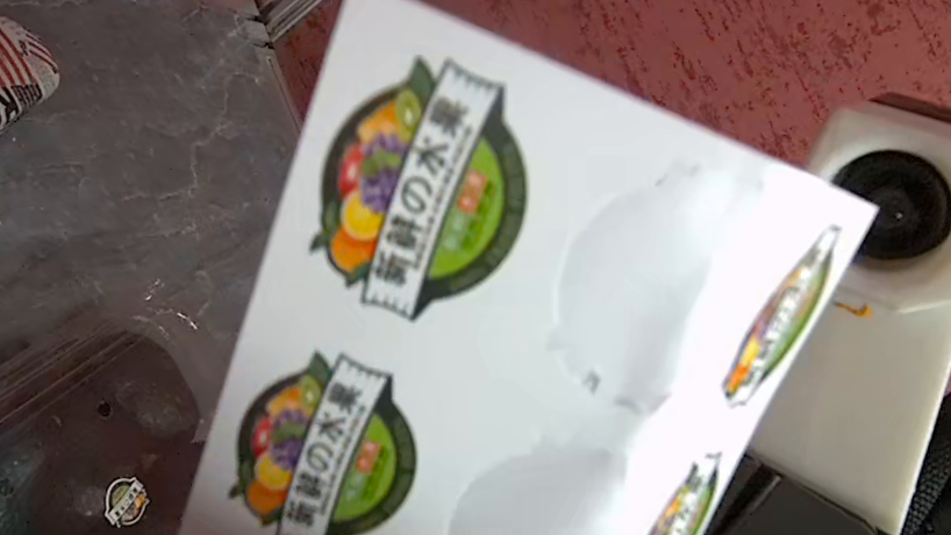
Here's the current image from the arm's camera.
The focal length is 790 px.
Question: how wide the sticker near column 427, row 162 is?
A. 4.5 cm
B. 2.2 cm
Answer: B.

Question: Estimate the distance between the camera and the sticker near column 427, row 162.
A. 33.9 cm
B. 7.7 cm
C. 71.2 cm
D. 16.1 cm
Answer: B.

